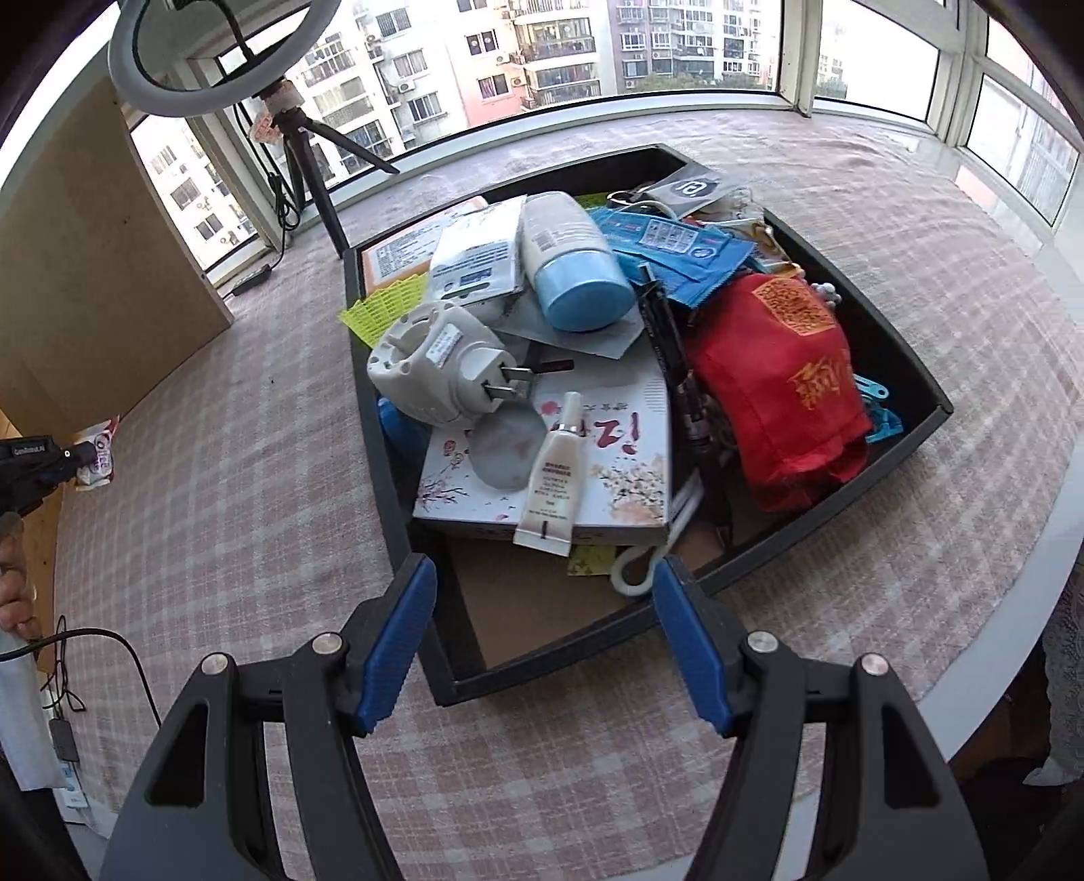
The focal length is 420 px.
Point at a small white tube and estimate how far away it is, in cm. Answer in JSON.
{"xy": [553, 482], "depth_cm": 17.1}
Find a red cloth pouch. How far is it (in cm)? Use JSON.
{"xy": [780, 380], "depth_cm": 15.2}
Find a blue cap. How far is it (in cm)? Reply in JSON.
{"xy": [570, 258], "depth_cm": 17.8}
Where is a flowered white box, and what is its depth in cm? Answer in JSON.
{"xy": [610, 461], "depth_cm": 17.3}
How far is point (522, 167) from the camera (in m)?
0.400
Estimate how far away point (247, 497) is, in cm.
26.1
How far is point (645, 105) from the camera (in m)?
0.439
